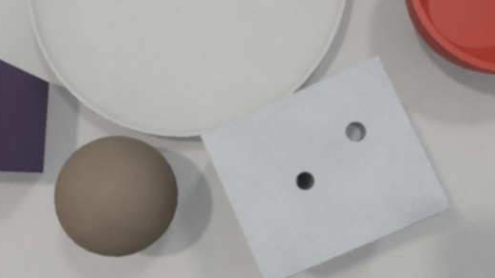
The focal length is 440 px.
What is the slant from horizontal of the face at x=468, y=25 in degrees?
0°

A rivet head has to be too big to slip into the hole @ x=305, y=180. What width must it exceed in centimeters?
0.7 centimetres

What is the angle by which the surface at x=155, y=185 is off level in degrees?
53°

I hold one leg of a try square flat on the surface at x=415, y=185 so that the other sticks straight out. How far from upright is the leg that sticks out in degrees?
0°

